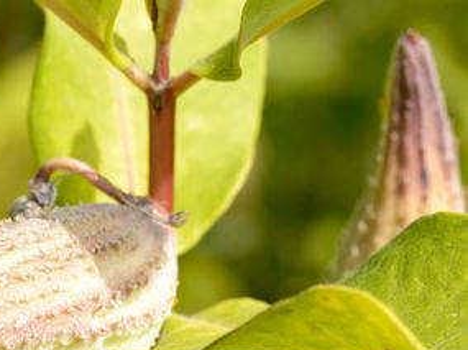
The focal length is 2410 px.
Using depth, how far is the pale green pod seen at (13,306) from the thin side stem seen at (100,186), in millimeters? 55
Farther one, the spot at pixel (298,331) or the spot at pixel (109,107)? spot at pixel (109,107)
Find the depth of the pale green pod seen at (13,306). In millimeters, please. 480
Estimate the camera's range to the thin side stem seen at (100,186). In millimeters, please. 524
